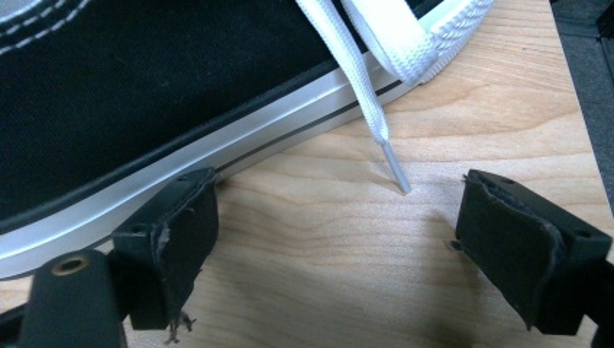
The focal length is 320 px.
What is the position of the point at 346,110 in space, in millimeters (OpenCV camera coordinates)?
(15, -23, 116)

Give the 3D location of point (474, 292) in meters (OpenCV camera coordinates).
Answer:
(0.051, 0.036, 0.096)

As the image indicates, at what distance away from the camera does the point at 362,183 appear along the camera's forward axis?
0.113 metres

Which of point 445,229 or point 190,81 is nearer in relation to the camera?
point 190,81

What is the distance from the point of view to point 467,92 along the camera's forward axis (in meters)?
0.132

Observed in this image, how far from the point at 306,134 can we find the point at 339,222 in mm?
34

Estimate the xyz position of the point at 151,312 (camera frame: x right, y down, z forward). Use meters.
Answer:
(-0.031, 0.027, 0.062)

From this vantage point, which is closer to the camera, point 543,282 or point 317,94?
point 543,282

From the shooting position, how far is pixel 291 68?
0.298ft

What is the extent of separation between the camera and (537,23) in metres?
0.151

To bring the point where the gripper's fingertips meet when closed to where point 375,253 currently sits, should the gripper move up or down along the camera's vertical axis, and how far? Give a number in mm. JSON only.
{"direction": "down", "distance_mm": 19}

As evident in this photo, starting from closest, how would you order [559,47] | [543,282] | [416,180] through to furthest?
[543,282] < [416,180] < [559,47]

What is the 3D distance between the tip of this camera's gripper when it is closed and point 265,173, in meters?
0.025

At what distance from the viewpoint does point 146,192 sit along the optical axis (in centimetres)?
8.1

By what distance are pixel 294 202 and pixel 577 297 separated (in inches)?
3.00

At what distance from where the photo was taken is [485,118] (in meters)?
0.125

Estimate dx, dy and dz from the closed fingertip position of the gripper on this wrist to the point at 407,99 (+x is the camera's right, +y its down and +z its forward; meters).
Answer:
(0.033, -0.037, 0.018)

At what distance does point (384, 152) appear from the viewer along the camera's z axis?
0.357 feet

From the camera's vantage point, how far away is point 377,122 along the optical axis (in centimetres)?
10.0

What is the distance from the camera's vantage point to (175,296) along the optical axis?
64 mm

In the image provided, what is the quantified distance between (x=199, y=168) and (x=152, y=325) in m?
0.041

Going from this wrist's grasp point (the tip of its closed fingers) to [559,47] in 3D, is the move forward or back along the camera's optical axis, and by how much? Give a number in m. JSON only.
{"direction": "forward", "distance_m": 0.031}

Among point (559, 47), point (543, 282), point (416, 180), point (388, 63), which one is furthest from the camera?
point (559, 47)

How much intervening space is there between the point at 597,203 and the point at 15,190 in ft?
0.559

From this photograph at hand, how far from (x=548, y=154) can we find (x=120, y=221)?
14.4 centimetres

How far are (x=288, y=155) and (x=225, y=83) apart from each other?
4.2cm
